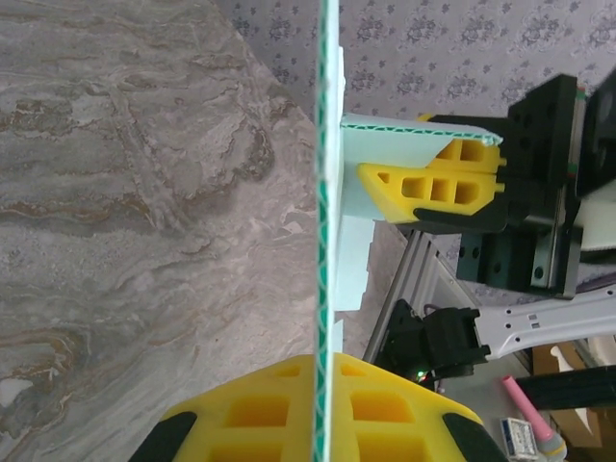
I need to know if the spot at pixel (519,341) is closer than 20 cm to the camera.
Nope
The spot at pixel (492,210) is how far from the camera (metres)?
0.168 m
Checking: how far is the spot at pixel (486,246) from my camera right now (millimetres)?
205 mm
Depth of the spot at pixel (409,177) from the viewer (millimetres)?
178 mm
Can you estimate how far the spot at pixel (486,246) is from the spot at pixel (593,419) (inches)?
38.4 in
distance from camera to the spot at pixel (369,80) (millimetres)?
690 mm
